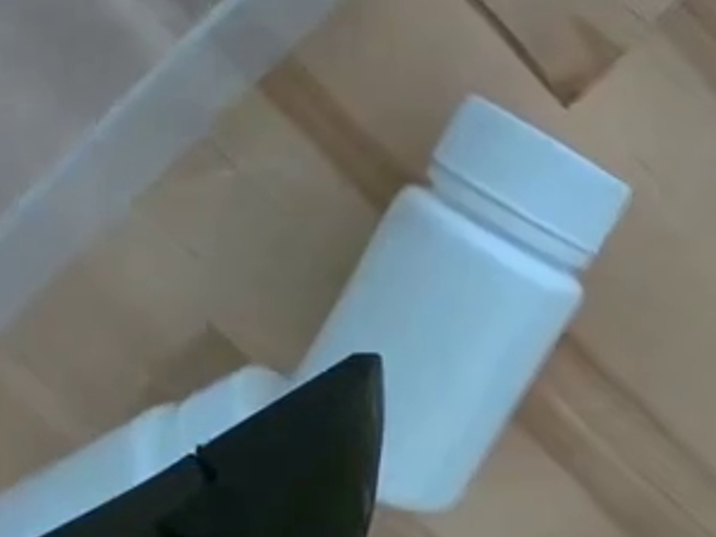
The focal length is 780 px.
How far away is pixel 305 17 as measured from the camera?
16.7cm

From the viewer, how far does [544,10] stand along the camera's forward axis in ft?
0.521

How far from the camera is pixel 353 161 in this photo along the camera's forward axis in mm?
171

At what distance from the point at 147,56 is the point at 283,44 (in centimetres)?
2.9

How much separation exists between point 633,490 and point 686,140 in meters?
0.080

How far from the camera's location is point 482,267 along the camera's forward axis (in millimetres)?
131

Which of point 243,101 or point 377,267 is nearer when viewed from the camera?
point 377,267

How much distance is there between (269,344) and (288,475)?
0.353 ft

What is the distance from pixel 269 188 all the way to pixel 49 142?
0.048 metres

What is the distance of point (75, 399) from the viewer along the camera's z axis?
190 mm

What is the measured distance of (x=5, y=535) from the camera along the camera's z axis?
0.161 m

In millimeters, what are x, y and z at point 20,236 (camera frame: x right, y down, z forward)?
(-71, -7, 186)

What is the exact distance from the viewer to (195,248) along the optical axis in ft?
0.589

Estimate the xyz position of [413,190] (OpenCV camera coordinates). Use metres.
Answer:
(0.010, -0.014, 0.143)

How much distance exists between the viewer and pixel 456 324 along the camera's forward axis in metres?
0.134

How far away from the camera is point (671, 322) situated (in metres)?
0.164

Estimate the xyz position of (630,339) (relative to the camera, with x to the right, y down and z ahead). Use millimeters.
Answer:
(60, 16, 166)

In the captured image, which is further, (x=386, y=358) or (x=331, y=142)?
(x=331, y=142)

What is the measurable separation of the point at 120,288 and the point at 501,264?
0.092m

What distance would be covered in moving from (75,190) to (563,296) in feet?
0.357

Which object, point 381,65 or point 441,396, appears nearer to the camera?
point 441,396

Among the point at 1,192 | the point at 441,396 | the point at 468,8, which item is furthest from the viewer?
the point at 1,192

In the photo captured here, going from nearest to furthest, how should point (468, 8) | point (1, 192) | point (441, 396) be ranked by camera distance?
1. point (441, 396)
2. point (468, 8)
3. point (1, 192)
